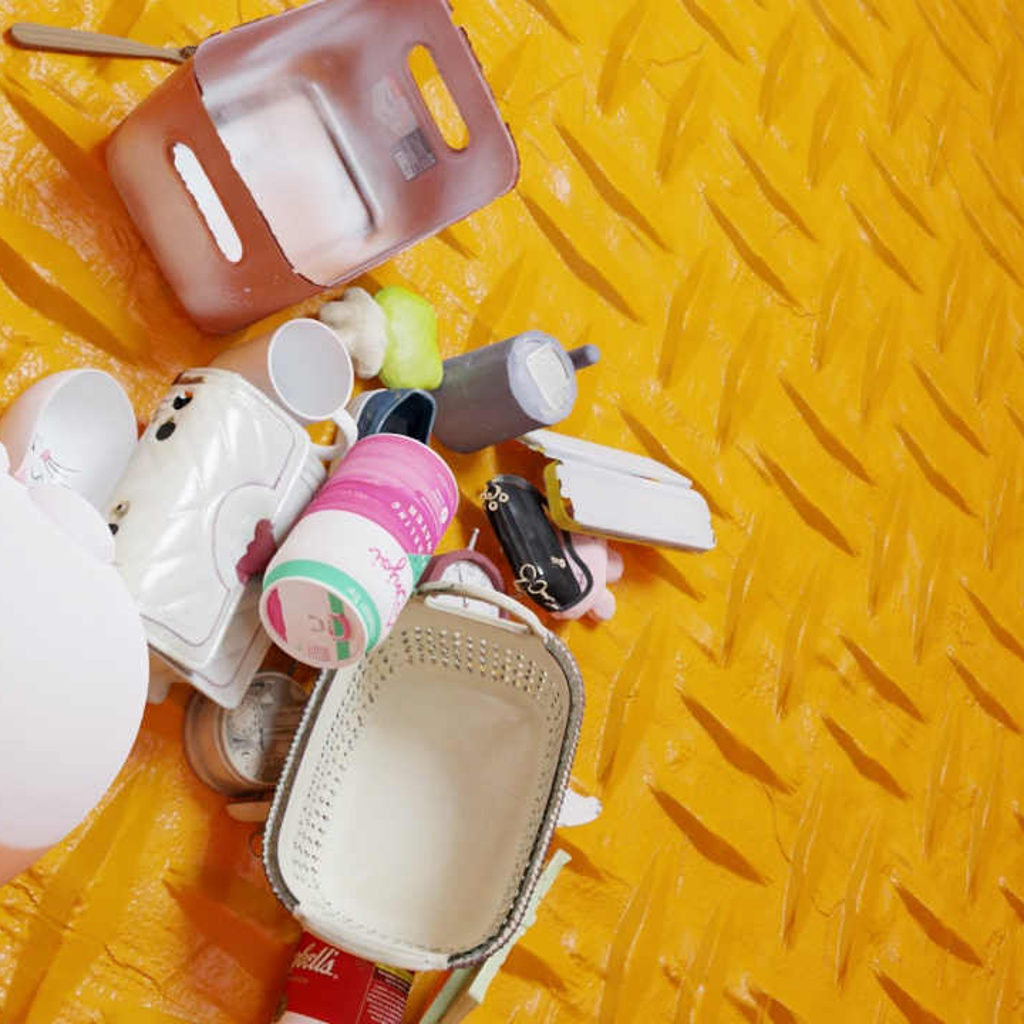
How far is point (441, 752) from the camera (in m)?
0.831
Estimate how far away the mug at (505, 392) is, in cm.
109.7
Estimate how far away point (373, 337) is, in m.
1.032
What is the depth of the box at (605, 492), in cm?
116.5
